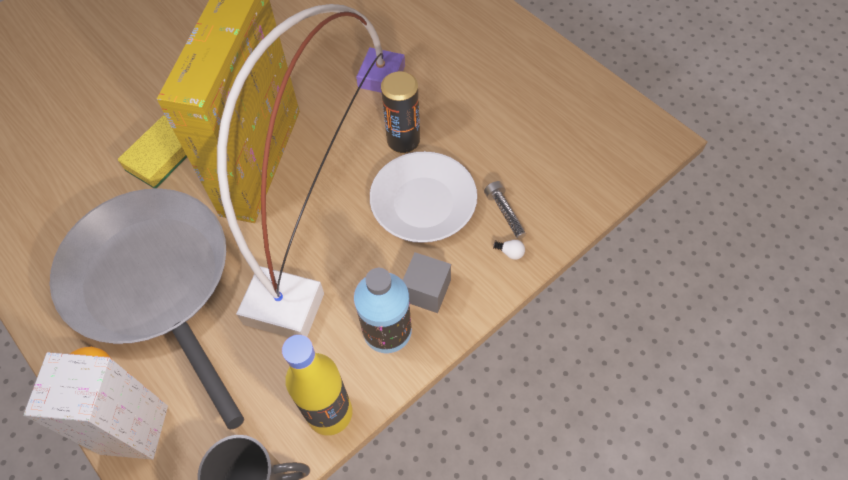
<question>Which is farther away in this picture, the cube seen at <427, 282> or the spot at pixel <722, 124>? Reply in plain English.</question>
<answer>the spot at pixel <722, 124></answer>
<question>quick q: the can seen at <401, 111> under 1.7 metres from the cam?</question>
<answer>yes</answer>
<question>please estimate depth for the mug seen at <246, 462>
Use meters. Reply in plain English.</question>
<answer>It's about 0.865 metres away.</answer>
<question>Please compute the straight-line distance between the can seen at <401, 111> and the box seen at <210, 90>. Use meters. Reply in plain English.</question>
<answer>About 0.286 metres apart.</answer>
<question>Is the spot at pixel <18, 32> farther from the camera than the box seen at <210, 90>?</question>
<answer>yes</answer>
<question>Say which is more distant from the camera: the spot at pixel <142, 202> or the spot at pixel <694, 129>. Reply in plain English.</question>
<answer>The spot at pixel <694, 129> is the more distant one.</answer>
